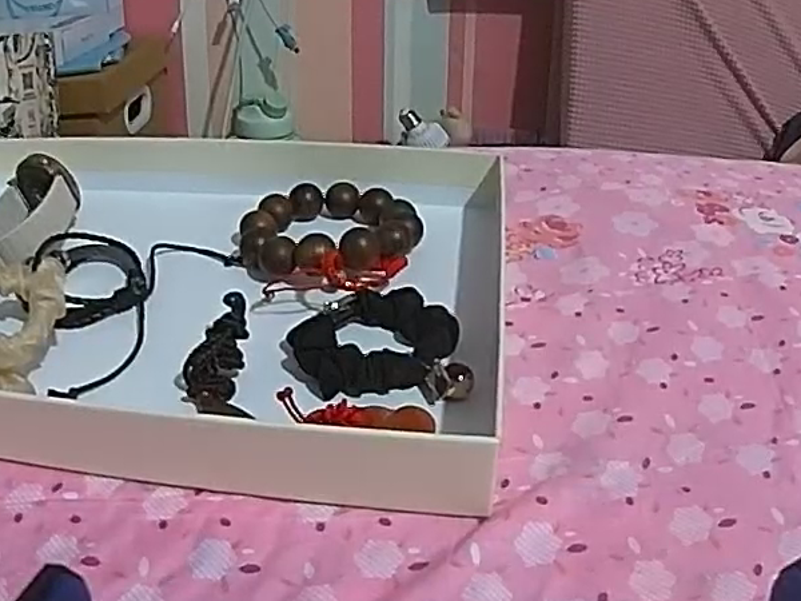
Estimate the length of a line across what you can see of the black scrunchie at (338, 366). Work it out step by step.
Physical span ≈ 6.6 cm
Opposite edges: (294, 357), (458, 326)
Span in pixels = √((458 − 294)² + (357 − 326)²) = 167 px
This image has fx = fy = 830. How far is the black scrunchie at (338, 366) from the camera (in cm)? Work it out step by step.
Distance from the camera = focal length × physical span ÷ span in pixels = 830 × 6.6 ÷ 167 = 32.8 cm
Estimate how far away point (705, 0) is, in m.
0.979
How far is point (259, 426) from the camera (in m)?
0.250
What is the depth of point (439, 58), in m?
1.131
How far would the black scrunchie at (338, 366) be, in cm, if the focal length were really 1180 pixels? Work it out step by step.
Distance from the camera = focal length × physical span ÷ span in pixels = 1180 × 6.6 ÷ 167 = 46.6 cm
